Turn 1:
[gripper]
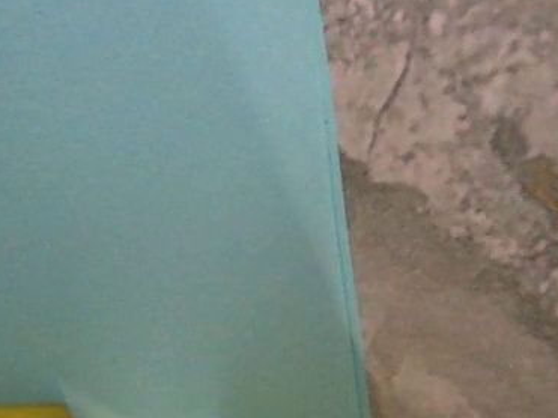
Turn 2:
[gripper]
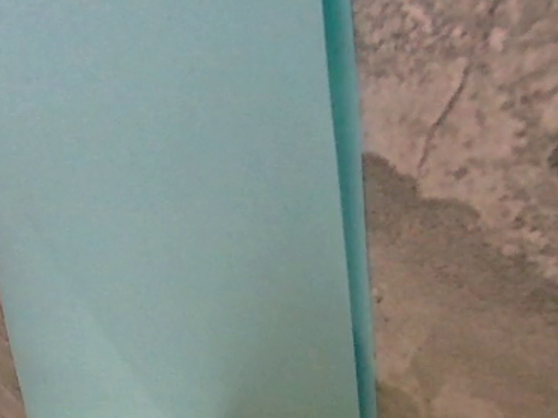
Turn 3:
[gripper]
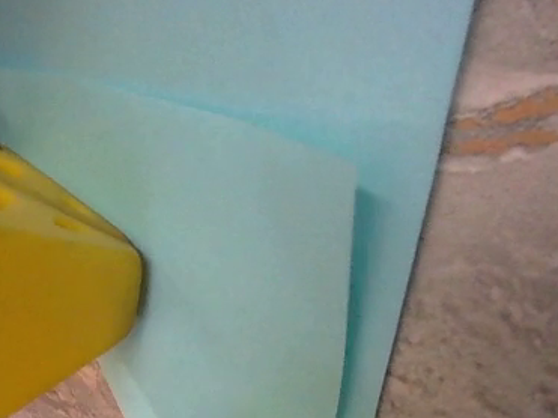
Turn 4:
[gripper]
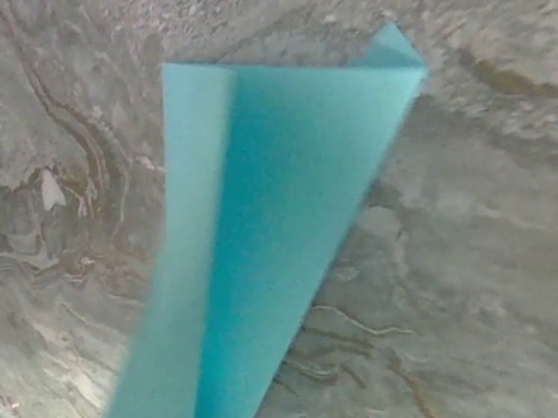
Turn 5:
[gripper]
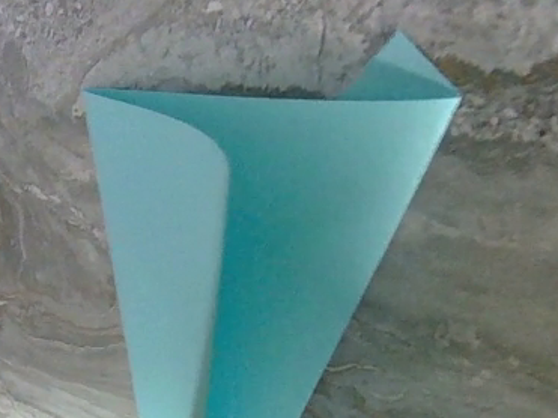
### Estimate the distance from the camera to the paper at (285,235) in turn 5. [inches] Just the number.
4.3

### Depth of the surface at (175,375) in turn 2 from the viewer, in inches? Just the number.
3.8

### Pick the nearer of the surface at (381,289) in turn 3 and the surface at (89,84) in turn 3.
surface at (381,289) in turn 3

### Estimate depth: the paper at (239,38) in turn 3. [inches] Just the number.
3.1

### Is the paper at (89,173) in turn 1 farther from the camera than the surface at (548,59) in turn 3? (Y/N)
Y

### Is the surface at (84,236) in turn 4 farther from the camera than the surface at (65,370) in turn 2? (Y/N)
Y

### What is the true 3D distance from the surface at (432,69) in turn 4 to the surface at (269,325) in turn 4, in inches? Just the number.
3.3

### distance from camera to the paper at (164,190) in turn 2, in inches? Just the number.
3.5

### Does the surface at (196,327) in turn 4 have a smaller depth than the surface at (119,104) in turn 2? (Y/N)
N

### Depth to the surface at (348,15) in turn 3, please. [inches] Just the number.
2.8

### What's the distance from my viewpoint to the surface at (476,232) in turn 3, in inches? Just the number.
2.6

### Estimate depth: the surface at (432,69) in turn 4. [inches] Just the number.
4.9

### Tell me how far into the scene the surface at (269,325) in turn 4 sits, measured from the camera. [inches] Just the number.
6.6

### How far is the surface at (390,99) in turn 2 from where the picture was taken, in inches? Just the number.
2.5

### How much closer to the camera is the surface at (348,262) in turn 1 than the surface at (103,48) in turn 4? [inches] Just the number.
5.3

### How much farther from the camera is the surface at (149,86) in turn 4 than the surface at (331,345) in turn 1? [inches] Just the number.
4.6

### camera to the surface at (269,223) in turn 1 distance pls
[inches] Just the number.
2.8

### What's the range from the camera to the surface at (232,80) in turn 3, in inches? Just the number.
3.1

